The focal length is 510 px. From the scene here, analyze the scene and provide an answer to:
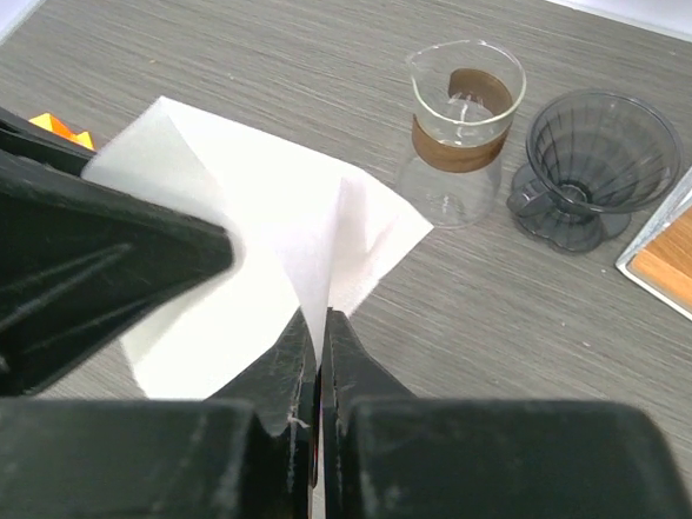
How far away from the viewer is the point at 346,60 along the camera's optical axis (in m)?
0.522

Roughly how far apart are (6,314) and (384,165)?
380mm

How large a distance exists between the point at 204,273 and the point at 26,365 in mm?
53

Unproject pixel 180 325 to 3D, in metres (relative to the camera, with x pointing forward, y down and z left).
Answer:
(0.149, 0.020, 0.049)

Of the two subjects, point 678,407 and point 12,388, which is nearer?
point 12,388

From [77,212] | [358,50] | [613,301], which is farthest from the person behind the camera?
[358,50]

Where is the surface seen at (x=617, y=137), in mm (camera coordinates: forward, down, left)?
(392, -93, -207)

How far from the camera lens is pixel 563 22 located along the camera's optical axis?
0.520 m

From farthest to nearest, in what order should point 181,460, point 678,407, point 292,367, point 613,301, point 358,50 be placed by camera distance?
point 358,50 → point 613,301 → point 678,407 → point 292,367 → point 181,460

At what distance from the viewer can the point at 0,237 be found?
0.117 metres

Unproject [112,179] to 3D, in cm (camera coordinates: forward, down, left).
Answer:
(13.9, -2.2, 6.5)

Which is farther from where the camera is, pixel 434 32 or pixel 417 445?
pixel 434 32

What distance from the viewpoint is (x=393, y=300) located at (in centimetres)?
41.7

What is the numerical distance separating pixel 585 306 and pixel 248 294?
0.337 meters

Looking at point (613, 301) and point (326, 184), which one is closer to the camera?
point (326, 184)

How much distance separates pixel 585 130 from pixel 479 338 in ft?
0.598

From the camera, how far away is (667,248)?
40.4cm

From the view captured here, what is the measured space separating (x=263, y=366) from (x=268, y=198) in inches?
2.20

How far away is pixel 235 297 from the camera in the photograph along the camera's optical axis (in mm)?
149

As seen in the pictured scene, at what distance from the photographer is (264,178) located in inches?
5.49

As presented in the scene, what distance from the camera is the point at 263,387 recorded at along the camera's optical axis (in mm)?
86

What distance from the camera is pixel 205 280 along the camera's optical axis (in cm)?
15.0

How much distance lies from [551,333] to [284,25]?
413 millimetres
